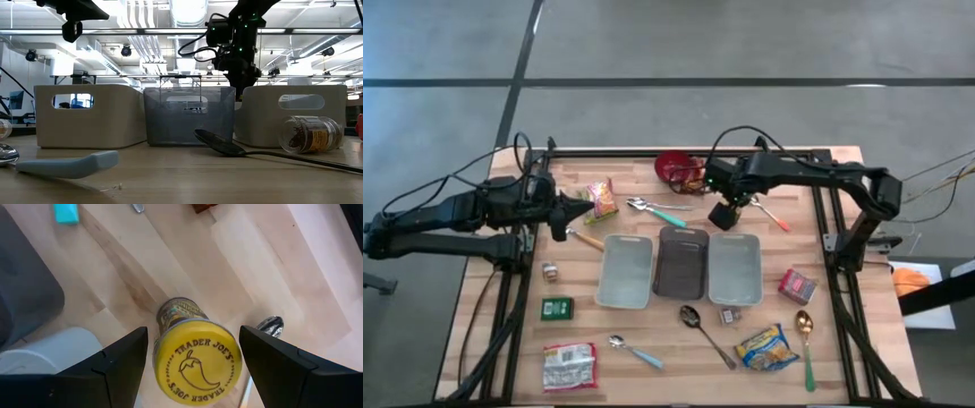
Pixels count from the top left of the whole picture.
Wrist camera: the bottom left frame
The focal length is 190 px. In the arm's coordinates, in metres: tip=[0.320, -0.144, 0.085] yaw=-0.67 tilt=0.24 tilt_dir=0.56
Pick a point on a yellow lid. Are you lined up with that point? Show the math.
Yellow lid: pixel (195, 364)
Where the gripper would land: (198, 335)
Offset right in the image ≈ -0.005 m
Offset up in the image ≈ -0.010 m
Image right, in the arm's axes = (cos(yaw), sin(yaw)) = (cos(-0.67), sin(-0.67)) = (0.784, -0.621)
Image up, in the arm's axes = (-sin(yaw), cos(yaw)) = (0.621, 0.784)
Move = offset right × image right + offset up × image up = -0.005 × (0.784, -0.621) + (-0.010) × (0.621, 0.784) = (-0.010, -0.005) m
Target = tip + move = (0.320, -0.144) + (-0.010, -0.005) = (0.310, -0.149) m
Length of the move = √((-0.010)² + (-0.005)²) = 0.011 m
Lined up (within 0.02 m)? 0.011 < 0.02, so yes
